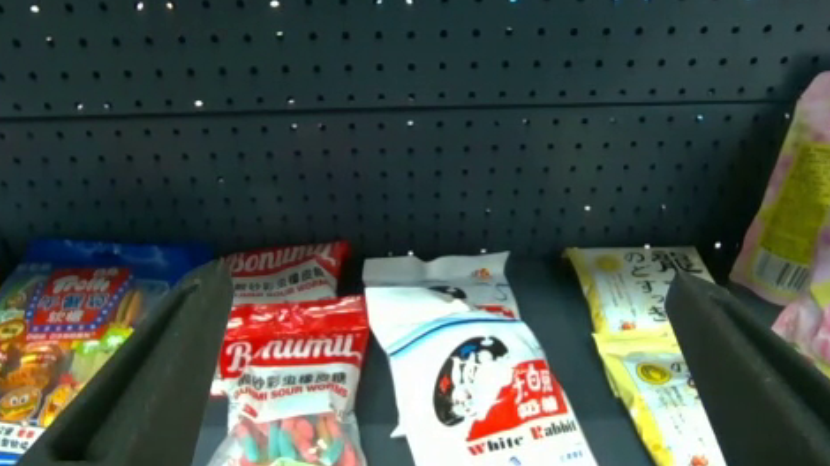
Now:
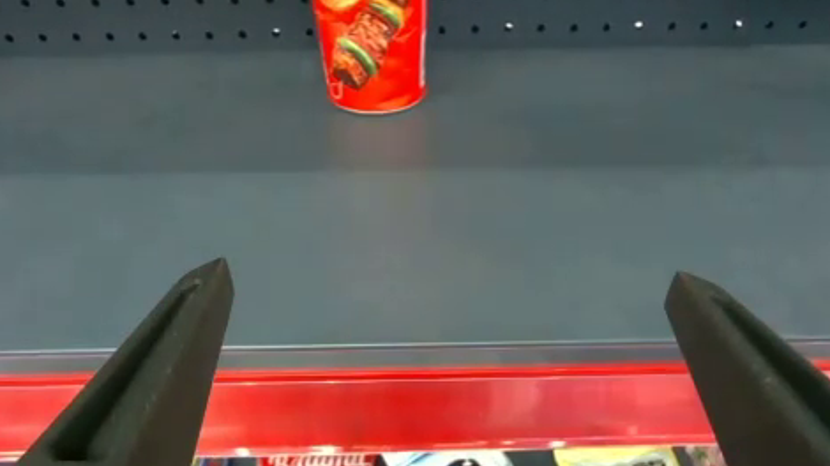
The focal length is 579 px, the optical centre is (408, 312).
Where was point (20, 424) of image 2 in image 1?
out of view
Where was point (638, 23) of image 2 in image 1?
out of view
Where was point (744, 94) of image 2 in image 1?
out of view
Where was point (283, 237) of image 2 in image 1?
out of view
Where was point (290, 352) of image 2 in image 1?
out of view
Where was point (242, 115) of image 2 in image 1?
out of view
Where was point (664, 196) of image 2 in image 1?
out of view
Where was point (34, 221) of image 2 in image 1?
out of view
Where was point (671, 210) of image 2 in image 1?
out of view
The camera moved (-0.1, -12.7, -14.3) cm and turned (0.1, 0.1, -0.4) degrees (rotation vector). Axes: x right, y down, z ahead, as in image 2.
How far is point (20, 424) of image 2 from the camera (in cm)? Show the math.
Match in image 1: out of view, so can't triangulate
Depth ≈ 24.1 cm
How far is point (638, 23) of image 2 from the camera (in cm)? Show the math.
Match in image 1: out of view, so can't triangulate
Depth ≈ 42.6 cm
